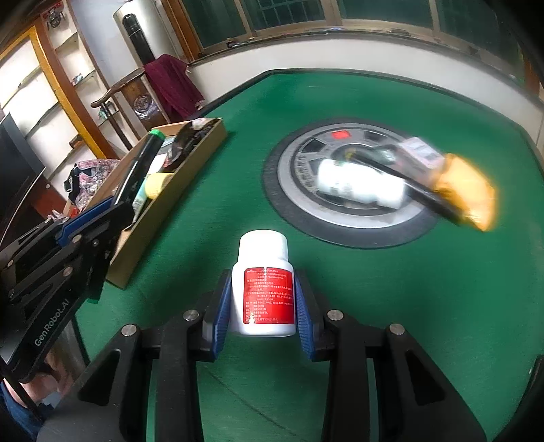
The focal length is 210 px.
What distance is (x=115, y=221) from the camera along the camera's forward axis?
0.380 feet

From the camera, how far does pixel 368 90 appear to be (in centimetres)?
34.2

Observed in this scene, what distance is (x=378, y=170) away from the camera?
16.7 cm

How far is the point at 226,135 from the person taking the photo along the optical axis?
13.35 inches

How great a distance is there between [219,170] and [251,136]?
87mm

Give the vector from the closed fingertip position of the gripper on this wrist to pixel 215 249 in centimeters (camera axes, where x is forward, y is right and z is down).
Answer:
(7.3, -4.6, -1.2)

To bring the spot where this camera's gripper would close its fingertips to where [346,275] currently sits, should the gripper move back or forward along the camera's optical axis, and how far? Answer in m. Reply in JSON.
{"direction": "forward", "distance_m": 0.022}

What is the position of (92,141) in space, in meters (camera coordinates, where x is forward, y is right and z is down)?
(1.244, -1.417, -0.698)

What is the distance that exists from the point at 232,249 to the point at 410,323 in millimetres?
168

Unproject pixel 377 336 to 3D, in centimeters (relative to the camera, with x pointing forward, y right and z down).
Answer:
(6.5, 4.6, 4.4)

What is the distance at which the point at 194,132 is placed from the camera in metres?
0.291

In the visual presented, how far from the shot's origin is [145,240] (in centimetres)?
22.7

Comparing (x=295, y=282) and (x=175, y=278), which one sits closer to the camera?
(x=295, y=282)

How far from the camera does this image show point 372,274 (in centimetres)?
14.4

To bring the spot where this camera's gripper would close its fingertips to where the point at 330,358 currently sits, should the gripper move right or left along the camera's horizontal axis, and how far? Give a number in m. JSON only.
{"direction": "right", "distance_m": 0.025}

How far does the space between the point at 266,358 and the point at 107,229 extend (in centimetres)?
13.9

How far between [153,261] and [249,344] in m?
0.144

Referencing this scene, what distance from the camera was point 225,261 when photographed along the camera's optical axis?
190 millimetres

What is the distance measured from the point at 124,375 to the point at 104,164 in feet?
5.686

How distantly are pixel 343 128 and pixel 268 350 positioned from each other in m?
0.292

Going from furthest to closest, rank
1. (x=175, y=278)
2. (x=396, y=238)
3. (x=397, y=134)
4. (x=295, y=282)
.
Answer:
1. (x=397, y=134)
2. (x=175, y=278)
3. (x=396, y=238)
4. (x=295, y=282)

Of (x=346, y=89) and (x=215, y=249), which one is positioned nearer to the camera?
(x=215, y=249)

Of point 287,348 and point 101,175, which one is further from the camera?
point 101,175

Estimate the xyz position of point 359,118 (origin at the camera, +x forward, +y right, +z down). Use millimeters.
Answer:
(278, 157, -170)

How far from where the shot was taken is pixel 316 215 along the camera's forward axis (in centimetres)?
19.2

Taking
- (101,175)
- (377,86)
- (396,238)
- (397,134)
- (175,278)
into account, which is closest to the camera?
(396,238)

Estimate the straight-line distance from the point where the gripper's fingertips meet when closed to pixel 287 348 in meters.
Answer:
0.054
